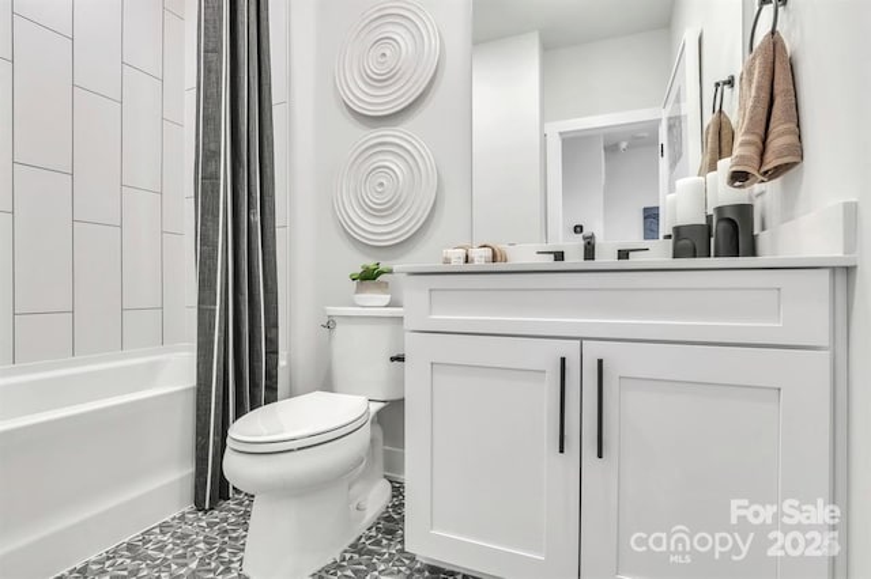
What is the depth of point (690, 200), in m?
1.33
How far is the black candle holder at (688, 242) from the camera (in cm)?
122.7
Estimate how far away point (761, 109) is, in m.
0.99
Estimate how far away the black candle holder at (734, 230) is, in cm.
111.5
